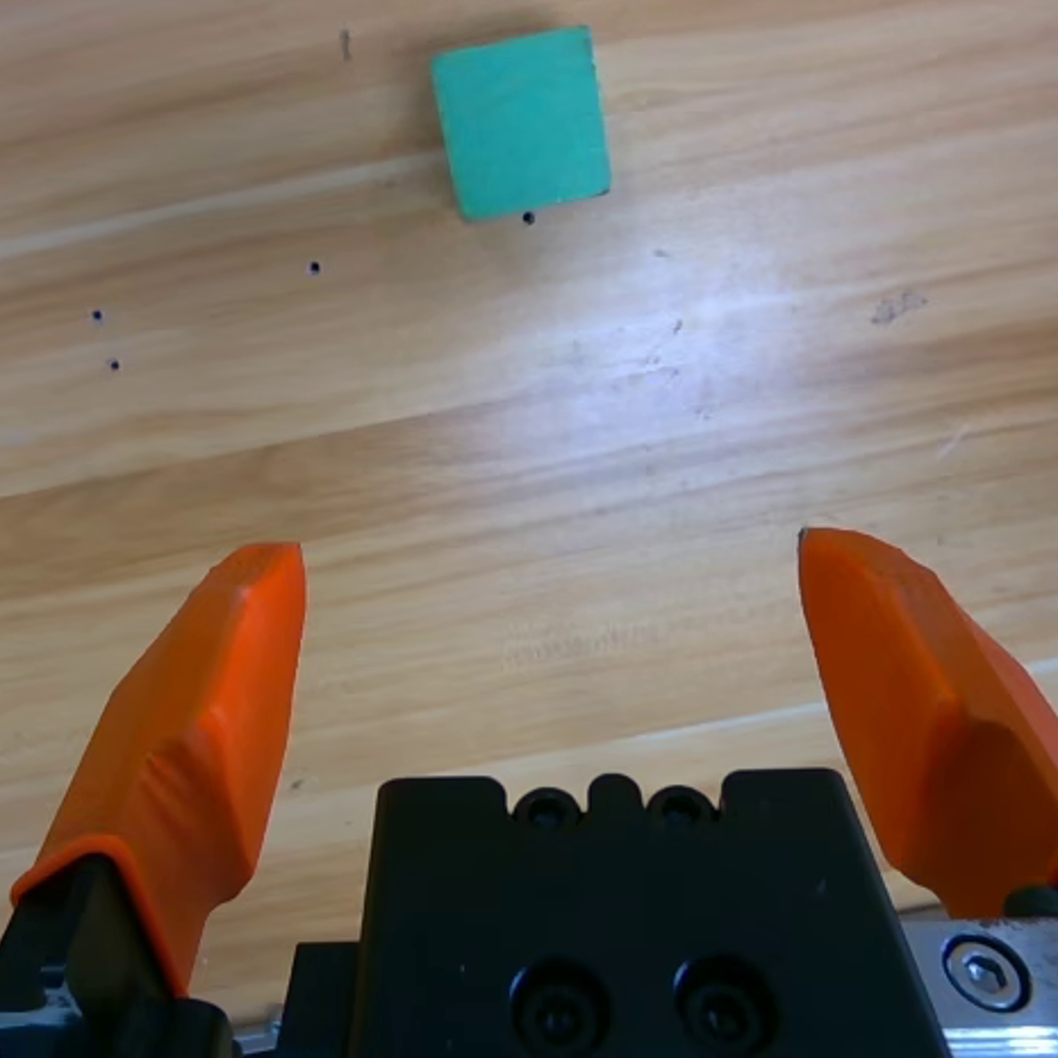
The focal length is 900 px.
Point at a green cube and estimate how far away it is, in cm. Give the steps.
Location: (517, 101)
Endpoints: (509, 41), (540, 206)
Span in the image = sqrt((540 - 509)**2 + (206 - 41)**2) = 168 px
Physical span ~ 4.0 cm
Distance from the camera = focal length * physical span / span in the image = 900 * 4.0 / 168 = 21.4 cm
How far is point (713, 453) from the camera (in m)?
0.30
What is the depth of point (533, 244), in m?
0.28
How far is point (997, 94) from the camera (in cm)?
26.4
